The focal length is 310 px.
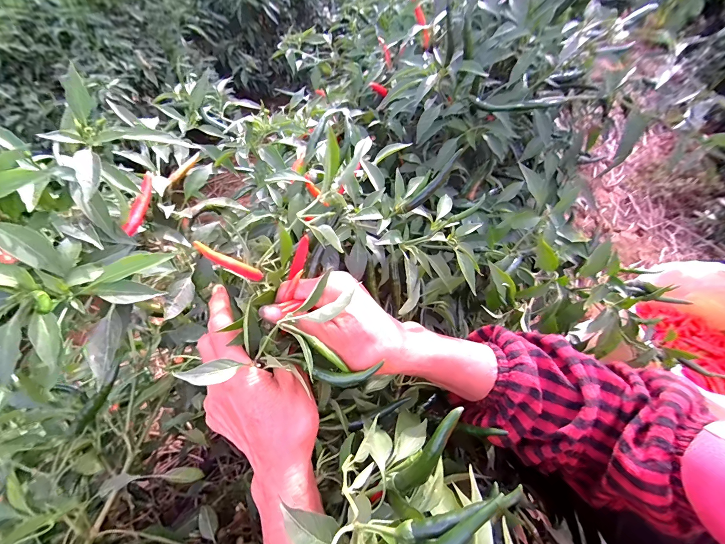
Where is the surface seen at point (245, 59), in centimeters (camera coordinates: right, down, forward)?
(-51.0, -92.5, 136.2)

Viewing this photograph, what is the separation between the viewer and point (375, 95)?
0.543m

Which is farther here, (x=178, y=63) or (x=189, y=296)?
(x=178, y=63)

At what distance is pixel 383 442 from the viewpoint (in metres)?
0.222

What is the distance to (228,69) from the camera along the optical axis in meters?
1.429

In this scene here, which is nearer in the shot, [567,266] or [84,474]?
[84,474]

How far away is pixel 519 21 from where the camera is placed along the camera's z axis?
41.5 cm

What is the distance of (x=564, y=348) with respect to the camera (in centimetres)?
25.9

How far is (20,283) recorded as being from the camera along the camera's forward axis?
202 mm

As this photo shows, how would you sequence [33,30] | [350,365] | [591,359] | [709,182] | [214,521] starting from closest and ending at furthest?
[350,365], [591,359], [214,521], [33,30], [709,182]

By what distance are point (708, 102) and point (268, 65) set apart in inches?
64.00

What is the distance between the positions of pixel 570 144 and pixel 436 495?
562mm

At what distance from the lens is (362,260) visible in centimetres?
30.6

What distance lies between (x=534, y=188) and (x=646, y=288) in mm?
177

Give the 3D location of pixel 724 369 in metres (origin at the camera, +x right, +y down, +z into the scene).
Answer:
(0.751, 0.202, 0.649)

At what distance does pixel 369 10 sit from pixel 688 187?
5.250ft

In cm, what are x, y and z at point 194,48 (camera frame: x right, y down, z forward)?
(-63.6, -84.6, 118.2)

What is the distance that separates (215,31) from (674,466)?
181.2 centimetres

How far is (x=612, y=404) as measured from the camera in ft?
0.845

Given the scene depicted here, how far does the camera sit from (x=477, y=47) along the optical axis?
44.3 cm

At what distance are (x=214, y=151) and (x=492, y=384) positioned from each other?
402mm

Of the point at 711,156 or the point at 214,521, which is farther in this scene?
the point at 711,156

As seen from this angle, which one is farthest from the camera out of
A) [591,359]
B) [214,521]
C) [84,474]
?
[214,521]
